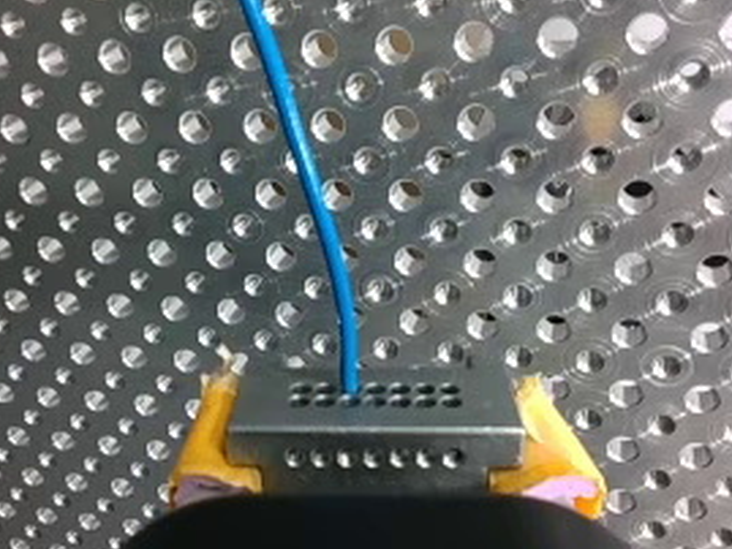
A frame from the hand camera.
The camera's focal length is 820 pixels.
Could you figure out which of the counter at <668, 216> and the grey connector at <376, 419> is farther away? The counter.
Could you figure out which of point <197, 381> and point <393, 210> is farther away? Point <197, 381>.
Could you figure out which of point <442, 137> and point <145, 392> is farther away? Point <145, 392>.
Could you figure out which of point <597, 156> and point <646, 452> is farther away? Point <646, 452>.
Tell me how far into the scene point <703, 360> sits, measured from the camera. 224 millimetres.
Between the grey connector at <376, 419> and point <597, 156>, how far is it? 115 millimetres.
